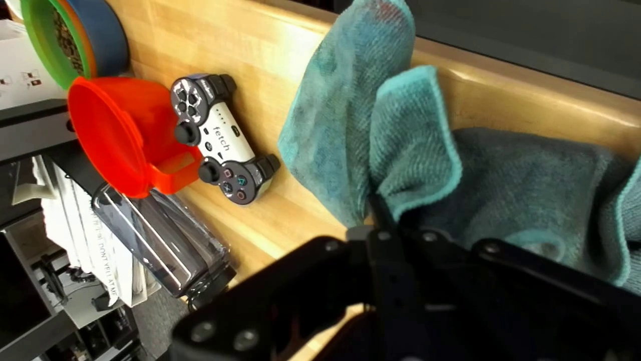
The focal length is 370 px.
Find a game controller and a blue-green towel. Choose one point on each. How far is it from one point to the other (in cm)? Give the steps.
Game controller: pixel (239, 171), depth ≈ 35.3 cm
Blue-green towel: pixel (446, 186), depth ≈ 14.4 cm
Gap across the image ≈ 12.8 cm
Depth gap = 35.3 − 14.4 = 20.9 cm
Straight-line distance = √(gap across the image² + depth gap²) = √(12.8² + 20.9²) = 24.5 cm
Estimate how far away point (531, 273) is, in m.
0.107
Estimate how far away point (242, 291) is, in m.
0.096
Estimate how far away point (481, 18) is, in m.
1.065
